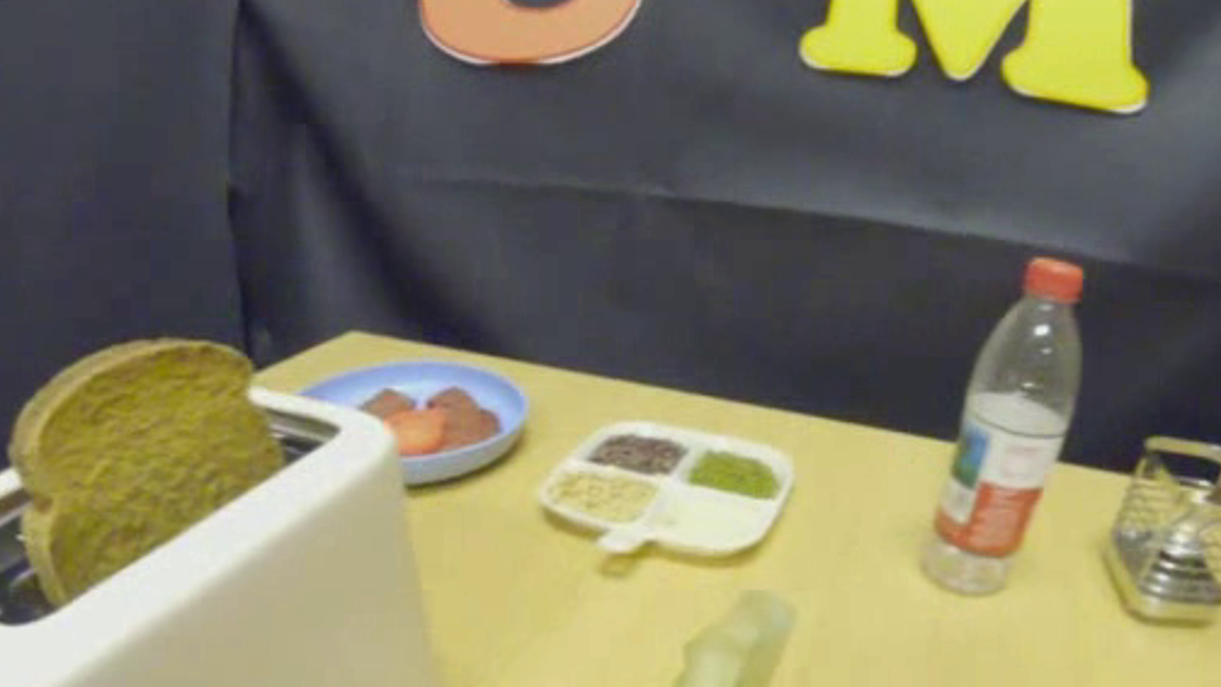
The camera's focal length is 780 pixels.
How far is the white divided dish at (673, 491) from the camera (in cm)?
54.9
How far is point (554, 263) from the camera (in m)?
0.832
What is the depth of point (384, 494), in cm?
24.9
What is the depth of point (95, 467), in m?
0.173
